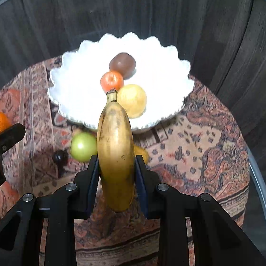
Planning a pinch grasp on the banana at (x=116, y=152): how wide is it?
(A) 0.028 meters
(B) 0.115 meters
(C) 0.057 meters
A
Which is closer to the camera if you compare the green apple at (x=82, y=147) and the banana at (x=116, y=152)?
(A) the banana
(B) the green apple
A
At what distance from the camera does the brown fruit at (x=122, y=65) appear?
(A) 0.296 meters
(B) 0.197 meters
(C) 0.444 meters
A
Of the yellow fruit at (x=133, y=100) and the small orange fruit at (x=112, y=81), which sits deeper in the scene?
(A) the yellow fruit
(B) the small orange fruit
B
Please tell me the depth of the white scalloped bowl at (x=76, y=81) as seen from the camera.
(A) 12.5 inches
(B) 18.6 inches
A
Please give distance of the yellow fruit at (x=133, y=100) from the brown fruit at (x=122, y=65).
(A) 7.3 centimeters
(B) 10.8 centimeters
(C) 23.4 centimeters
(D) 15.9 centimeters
B
